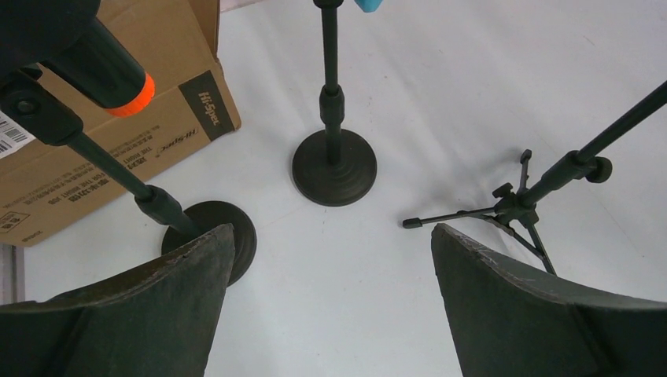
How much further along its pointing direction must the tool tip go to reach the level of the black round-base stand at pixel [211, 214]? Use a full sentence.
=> The fingertips would draw level with the black round-base stand at pixel [211, 214] after a forward move of 15.6 cm.
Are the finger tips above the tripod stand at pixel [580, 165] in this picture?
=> No.
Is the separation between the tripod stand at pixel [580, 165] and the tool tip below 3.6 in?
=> No.
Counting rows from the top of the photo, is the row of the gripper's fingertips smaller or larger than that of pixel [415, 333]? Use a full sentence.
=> The row number is smaller for the gripper's fingertips.
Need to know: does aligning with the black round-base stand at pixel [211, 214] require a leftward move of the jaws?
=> Yes.
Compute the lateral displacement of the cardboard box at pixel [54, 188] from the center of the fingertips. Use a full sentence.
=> The left-right offset of the cardboard box at pixel [54, 188] with respect to the end effector is 29.3 cm to the left.
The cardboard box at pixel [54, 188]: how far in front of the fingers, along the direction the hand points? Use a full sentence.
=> Only counting the approach direction, the cardboard box at pixel [54, 188] is forward of the fingertip plane by 14.6 cm.
